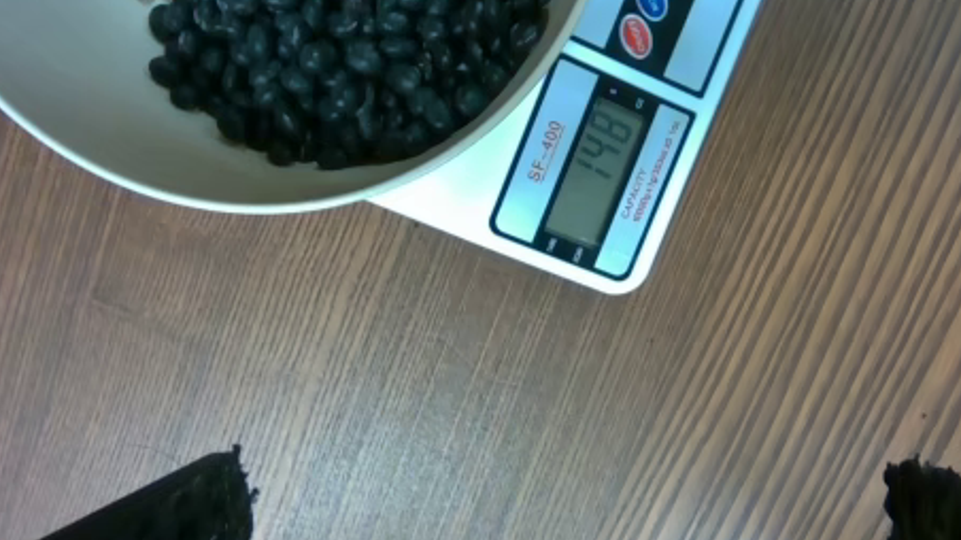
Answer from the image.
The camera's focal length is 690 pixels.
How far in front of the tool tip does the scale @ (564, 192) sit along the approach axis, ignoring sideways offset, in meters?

0.165 meters

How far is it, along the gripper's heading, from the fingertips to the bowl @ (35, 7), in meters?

0.121 meters

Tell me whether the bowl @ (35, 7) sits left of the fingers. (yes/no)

Yes

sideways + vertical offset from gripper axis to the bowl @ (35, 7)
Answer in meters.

Left by 0.146 meters, up by 0.051 meters

